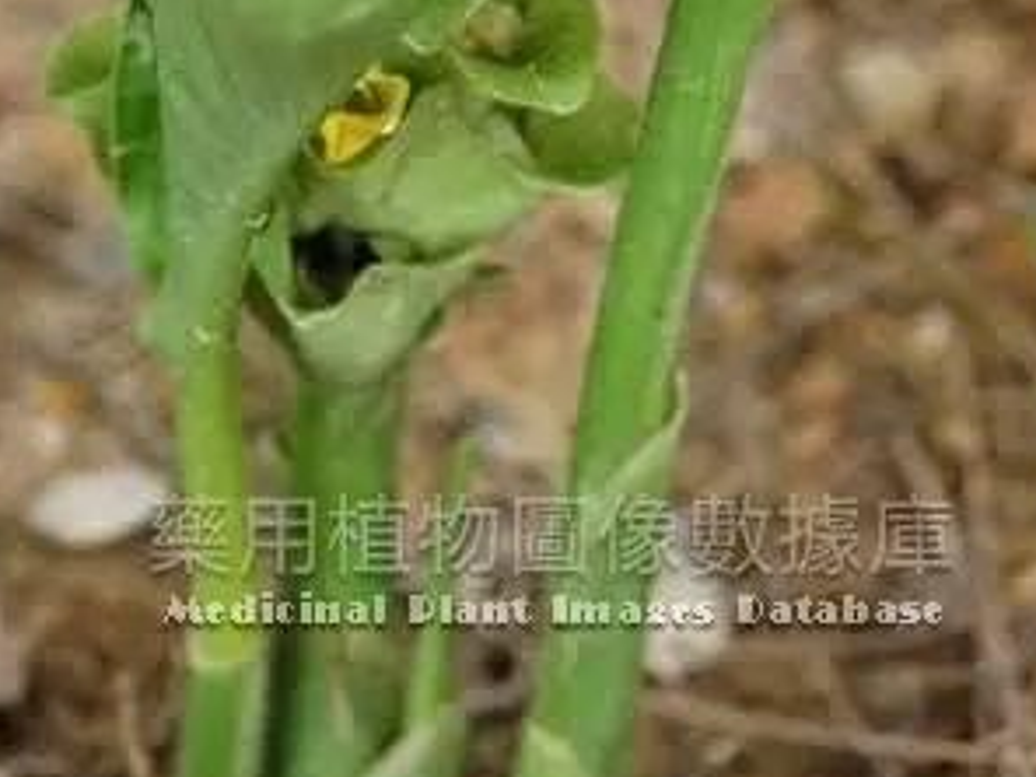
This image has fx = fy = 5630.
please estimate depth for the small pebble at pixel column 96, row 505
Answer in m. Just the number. 0.798
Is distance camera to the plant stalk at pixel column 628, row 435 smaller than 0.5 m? Nope.
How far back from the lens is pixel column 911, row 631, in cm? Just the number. 79.0
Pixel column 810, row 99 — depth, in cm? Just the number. 88.2
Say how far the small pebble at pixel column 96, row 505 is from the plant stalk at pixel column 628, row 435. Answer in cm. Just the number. 15.5
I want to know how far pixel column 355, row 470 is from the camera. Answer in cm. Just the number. 68.3
